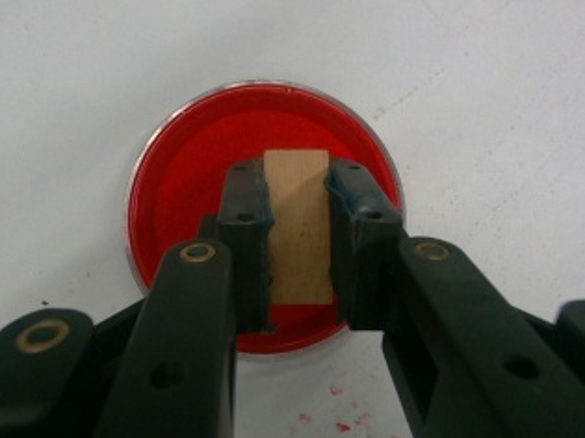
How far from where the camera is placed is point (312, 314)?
10.7 cm

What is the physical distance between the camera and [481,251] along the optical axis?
130 millimetres

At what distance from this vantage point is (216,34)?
132mm

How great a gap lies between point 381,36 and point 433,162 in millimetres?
45

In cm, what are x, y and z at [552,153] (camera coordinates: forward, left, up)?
(13.3, -8.4, 2.1)

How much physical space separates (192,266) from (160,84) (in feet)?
0.269

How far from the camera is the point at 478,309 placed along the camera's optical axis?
0.211ft

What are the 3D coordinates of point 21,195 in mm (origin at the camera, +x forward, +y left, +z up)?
(125, 87, 7)

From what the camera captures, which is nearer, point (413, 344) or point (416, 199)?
point (413, 344)

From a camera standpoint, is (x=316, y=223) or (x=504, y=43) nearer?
(x=316, y=223)

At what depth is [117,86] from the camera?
0.130 metres

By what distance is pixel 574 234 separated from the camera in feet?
0.431

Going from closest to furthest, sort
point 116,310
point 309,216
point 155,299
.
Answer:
point 155,299, point 309,216, point 116,310

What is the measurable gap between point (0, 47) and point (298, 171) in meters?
0.112

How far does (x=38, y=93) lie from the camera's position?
0.128m

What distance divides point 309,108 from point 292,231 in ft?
0.125

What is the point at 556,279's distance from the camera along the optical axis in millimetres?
130

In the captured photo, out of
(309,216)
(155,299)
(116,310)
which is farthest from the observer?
(116,310)

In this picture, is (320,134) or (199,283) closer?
(199,283)

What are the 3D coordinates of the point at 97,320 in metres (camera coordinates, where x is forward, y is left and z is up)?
(0.123, 0.061, -0.032)

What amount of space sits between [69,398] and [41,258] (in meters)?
0.088

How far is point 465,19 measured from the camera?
0.136m

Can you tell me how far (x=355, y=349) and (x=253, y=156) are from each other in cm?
6.7
